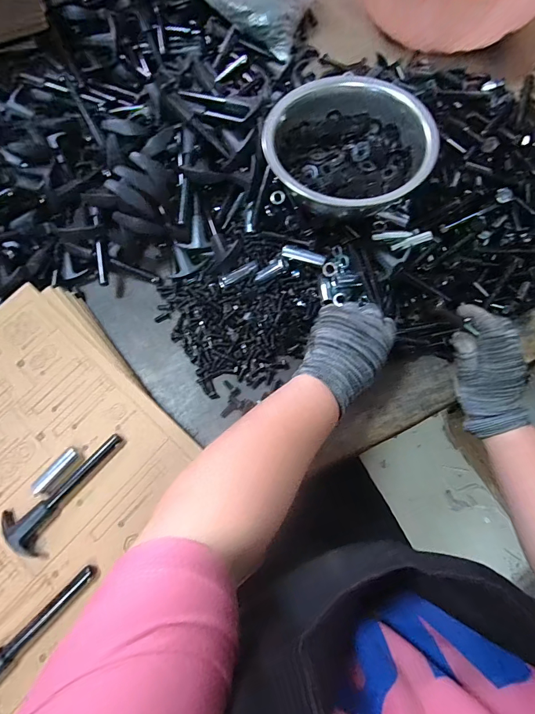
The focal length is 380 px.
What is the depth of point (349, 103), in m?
0.38
